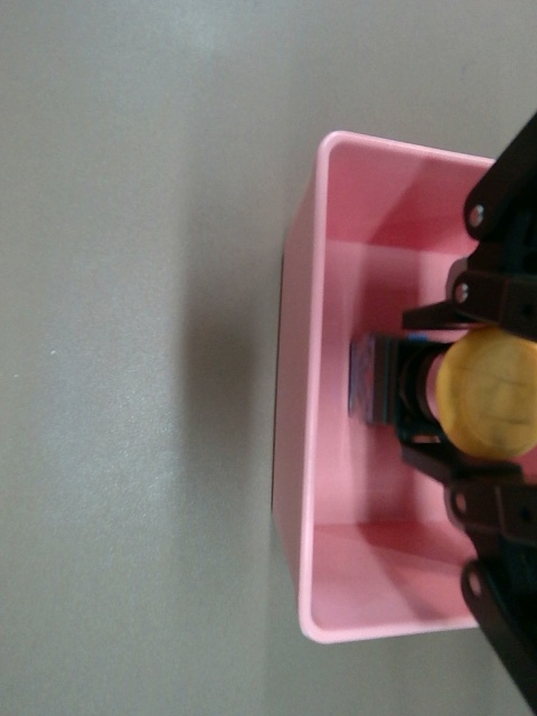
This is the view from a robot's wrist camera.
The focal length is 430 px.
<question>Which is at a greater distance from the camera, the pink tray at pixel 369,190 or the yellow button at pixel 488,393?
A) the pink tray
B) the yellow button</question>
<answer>A</answer>
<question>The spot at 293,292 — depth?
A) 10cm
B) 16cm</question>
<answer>B</answer>
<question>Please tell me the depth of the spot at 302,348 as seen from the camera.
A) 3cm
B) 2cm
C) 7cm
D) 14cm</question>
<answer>D</answer>
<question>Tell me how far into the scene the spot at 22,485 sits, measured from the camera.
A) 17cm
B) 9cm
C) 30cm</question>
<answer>A</answer>
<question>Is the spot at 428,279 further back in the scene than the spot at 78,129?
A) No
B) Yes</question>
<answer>B</answer>
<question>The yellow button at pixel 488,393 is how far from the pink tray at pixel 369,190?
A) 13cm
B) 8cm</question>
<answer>B</answer>
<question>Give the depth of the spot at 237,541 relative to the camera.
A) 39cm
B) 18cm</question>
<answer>B</answer>
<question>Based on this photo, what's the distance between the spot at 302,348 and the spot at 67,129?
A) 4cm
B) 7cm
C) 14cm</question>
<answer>C</answer>
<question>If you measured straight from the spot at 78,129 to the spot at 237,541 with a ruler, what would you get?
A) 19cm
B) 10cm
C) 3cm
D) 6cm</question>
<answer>A</answer>
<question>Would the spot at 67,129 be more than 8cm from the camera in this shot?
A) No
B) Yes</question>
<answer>B</answer>
